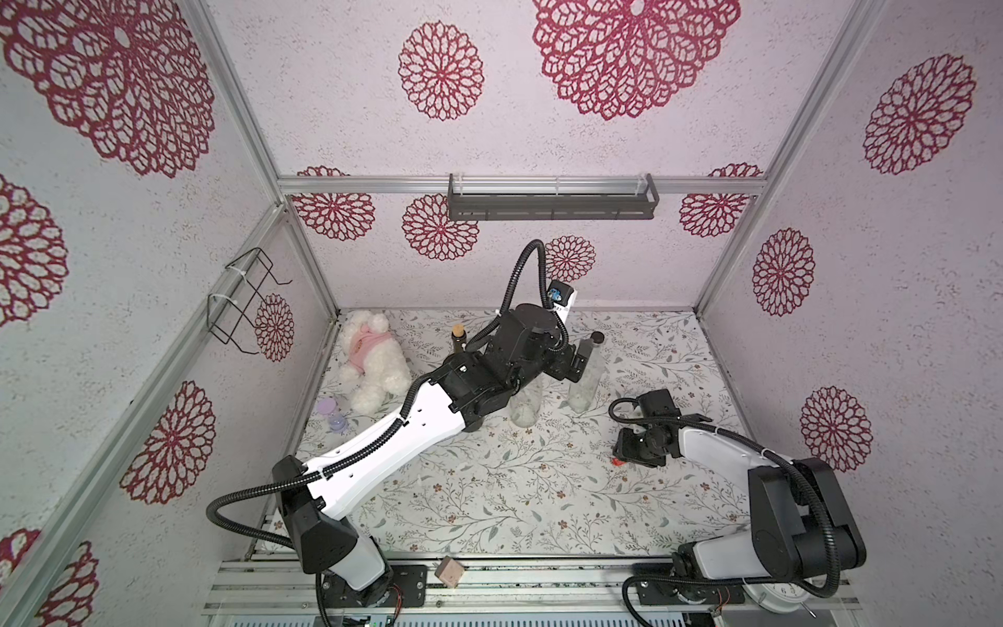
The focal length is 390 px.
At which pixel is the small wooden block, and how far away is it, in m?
(450, 572), 0.754 m
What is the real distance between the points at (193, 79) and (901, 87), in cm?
123.9
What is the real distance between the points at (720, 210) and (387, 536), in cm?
113.4
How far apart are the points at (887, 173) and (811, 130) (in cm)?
22.6
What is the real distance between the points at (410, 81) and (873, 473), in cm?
116.7
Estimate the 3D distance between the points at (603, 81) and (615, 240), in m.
0.41
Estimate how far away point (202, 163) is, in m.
0.73
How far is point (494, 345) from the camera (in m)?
0.50
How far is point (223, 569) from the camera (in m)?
0.79
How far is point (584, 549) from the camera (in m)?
0.80
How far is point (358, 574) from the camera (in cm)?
60.0
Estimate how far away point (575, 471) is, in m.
0.91
